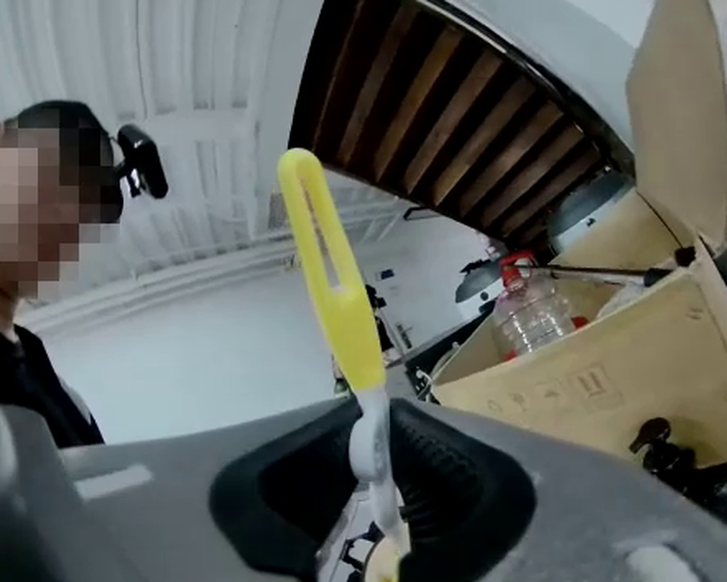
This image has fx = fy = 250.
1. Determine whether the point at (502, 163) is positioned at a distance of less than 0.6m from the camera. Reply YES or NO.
NO
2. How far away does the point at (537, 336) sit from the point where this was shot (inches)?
21.2in
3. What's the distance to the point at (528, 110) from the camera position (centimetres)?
117.4cm
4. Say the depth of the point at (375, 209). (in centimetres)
269.5cm
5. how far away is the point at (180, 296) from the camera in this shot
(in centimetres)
223.0cm
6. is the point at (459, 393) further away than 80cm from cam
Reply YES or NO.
NO
